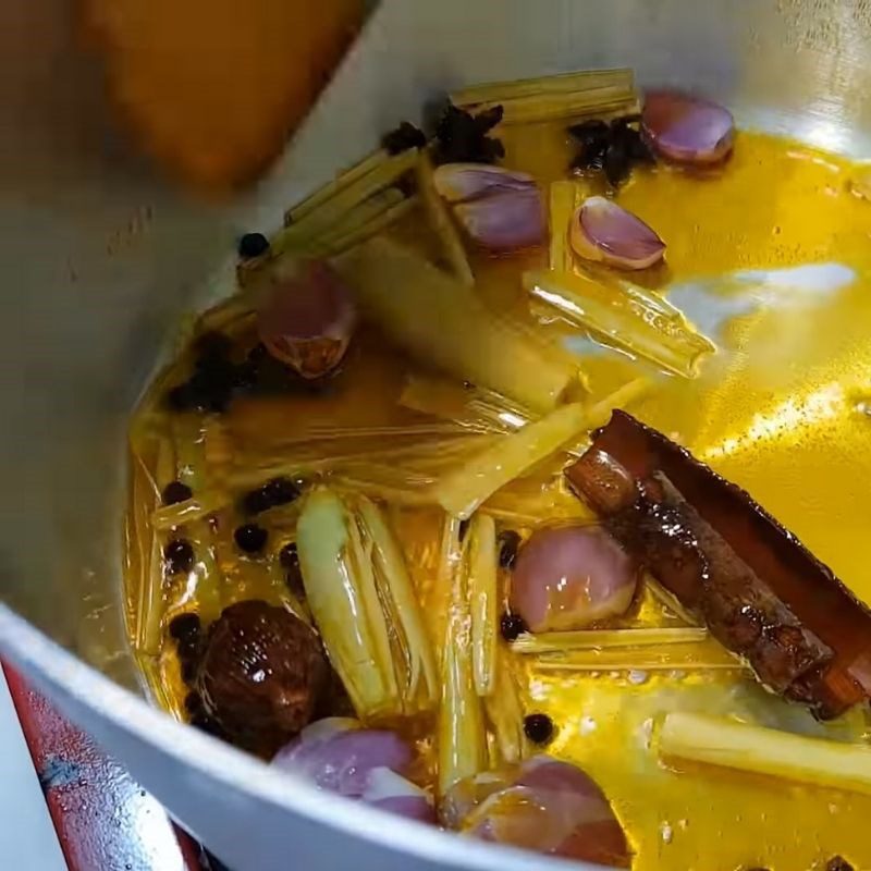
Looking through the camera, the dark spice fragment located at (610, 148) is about 498 mm away.
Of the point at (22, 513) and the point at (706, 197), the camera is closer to the point at (22, 513).
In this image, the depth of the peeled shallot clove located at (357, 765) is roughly 397 mm.
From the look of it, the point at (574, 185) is 494 mm from the camera.
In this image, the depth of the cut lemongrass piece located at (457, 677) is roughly 417 mm.
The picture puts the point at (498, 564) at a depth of 433 mm.
